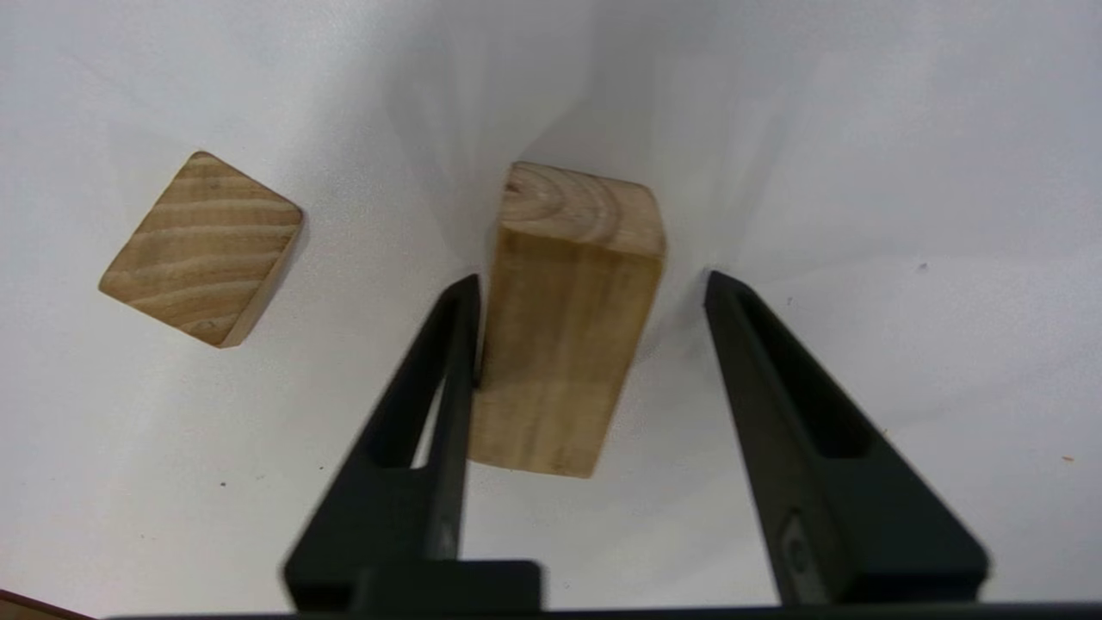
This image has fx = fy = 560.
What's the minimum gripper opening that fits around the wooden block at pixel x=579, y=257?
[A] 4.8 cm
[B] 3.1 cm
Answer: B
